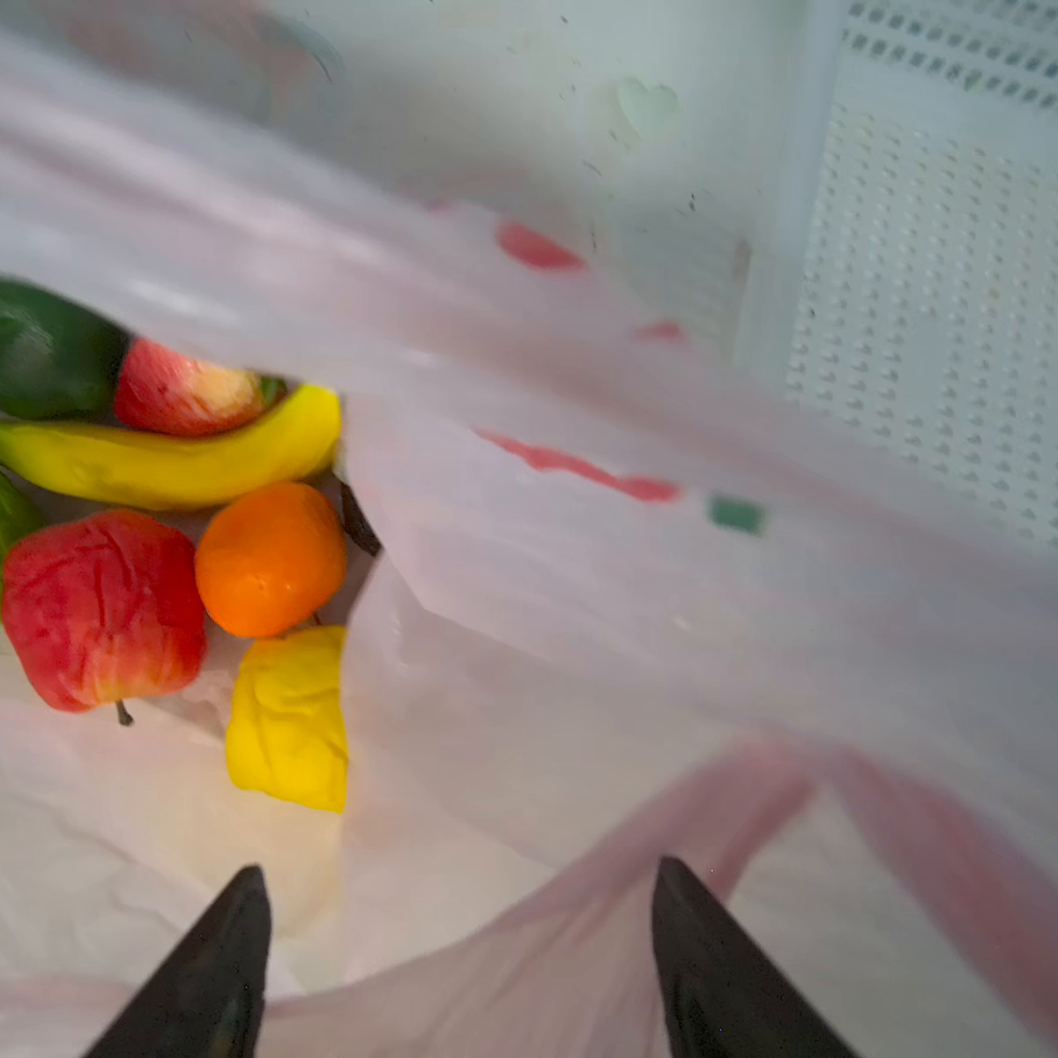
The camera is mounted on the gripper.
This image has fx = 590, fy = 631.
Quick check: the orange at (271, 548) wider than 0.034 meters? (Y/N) Y
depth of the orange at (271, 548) 210 millimeters
